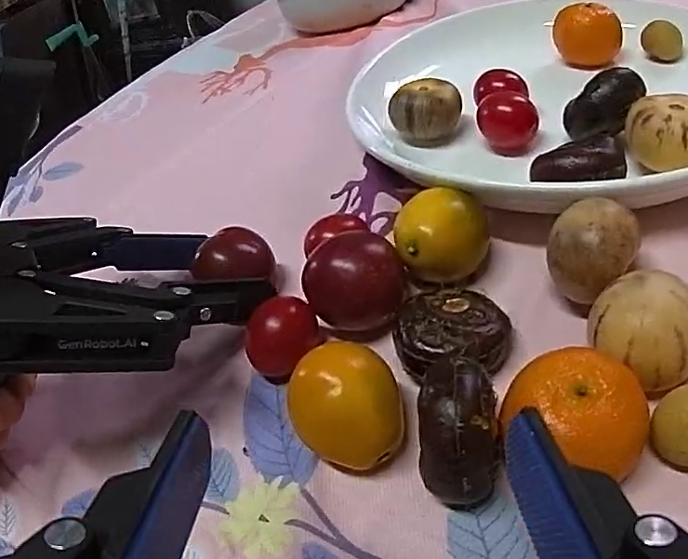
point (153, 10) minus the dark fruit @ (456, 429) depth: 129.0 cm.
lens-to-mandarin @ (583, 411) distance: 14.2 cm.
